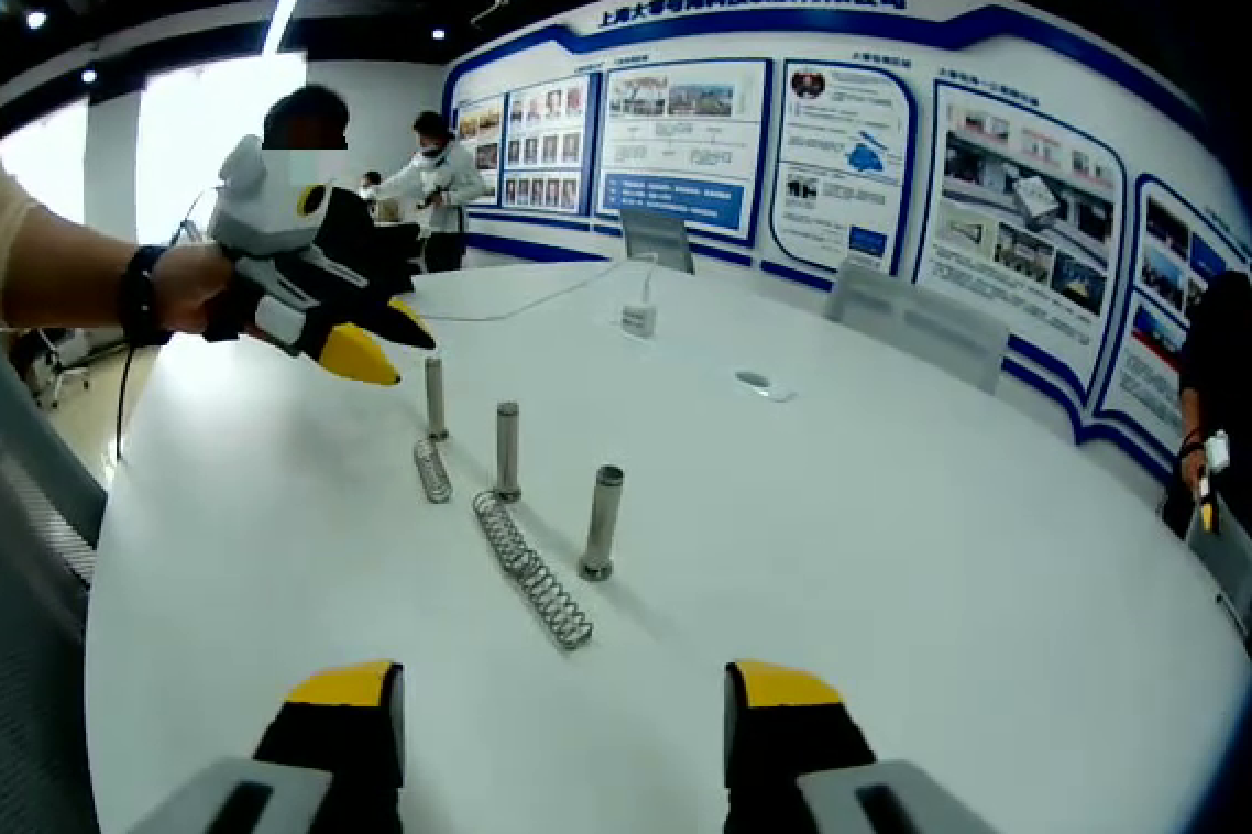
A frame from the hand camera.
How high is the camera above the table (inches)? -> approx. 6.4 inches
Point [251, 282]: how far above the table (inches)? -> approx. 4.9 inches
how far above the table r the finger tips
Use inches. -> approx. 1.8 inches
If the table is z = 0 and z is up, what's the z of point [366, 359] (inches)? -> approx. 3.1 inches
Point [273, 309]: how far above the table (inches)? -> approx. 4.3 inches
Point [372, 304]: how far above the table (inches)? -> approx. 3.4 inches
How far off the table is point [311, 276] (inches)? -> approx. 4.4 inches
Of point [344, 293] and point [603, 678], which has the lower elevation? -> point [603, 678]
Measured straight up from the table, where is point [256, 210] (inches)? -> approx. 6.5 inches
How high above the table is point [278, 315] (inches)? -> approx. 4.2 inches
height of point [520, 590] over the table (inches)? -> approx. 0.0 inches
